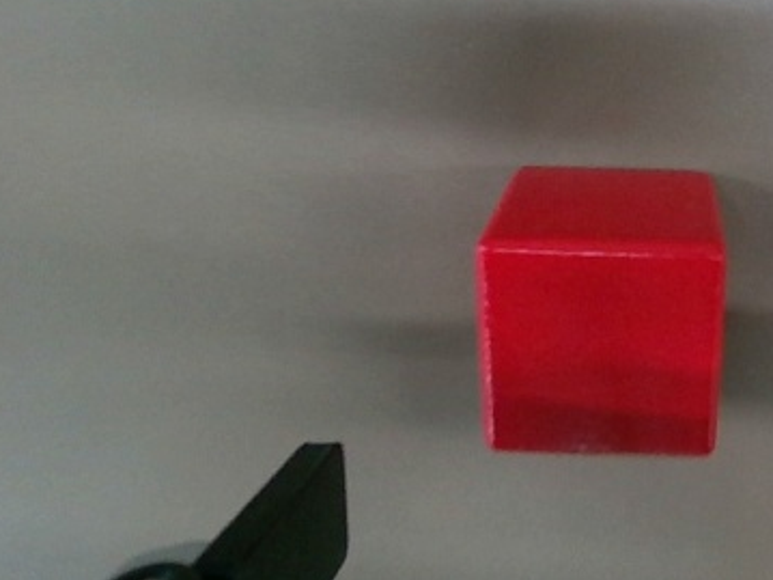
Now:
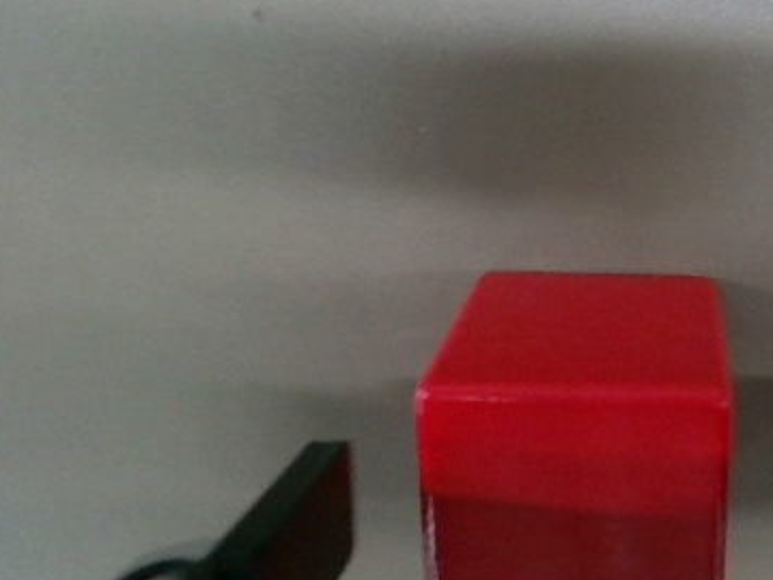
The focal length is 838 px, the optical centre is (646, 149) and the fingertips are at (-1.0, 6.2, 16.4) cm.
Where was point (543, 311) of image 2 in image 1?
[574, 194]
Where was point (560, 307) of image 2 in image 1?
[588, 191]
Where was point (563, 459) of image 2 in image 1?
[594, 299]
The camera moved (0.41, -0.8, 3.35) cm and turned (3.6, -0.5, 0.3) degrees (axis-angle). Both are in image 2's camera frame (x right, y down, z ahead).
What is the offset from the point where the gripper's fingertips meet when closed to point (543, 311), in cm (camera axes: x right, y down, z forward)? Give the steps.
In image 1: (574, 194)
Lens distortion: small
With the camera's turn undone = (574, 194) rotated by (-3.6, 0.5, -0.3) degrees = (581, 247)
Shift in y = 247 - 311 = -64 px
Pixels from centre = 247 - 149 = 98 px
Depth = (focal length * move down - pixels from centre * move ahead) / shift = (838 * (-0.8) - 98 * 3.35) / (-64) = (-670.4 - 328.3) / (-64) = -998.7 / (-64) = 15.6 cm
Right of the camera = (x - centre x) * depth / focal length = (543 - 646) * 15.6 / 838 = -1.9 cm
Down from the camera = (y - centre y) * depth / focal length = (311 - 149) * 15.6 / 838 = 3.0 cm
From the fingertips = (right, down, depth) - fingertips = (-1.9, 3.0, 15.6) - (-1.0, 6.2, 16.4) = (-0.9, -3.2, -0.8) cm
Between the fingers? no
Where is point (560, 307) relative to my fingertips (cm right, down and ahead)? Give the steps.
In image 1: (588, 191)
Lens distortion: small
With the camera's turn undone = (588, 191) rotated by (-3.6, 0.5, -0.3) degrees = (595, 244)
Shift in y = 244 - 307 = -63 px
Pixels from centre = 244 - 149 = 95 px
Depth = (focal length * move down - pixels from centre * move ahead) / shift = (838 * (-0.8) - 95 * 3.35) / (-63) = (-670.4 - 318.25) / (-63) = -988.65 / (-63) = 15.7 cm
Right of the camera = (x - centre x) * depth / focal length = (560 - 646) * 15.7 / 838 = -1.6 cm
Down from the camera = (y - centre y) * depth / focal length = (307 - 149) * 15.7 / 838 = 3.0 cm
From the fingertips = (right, down, depth) - fingertips = (-1.6, 3.0, 15.7) - (-1.0, 6.2, 16.4) = (-0.6, -3.2, -0.7) cm
Between the fingers? no
